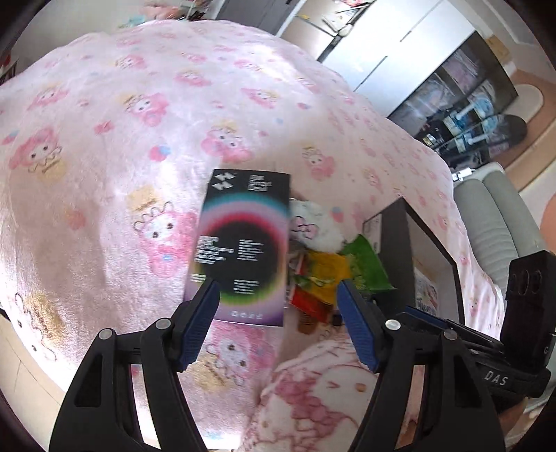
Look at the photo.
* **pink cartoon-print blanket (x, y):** <139, 139>
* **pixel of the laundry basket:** Can't see any laundry basket
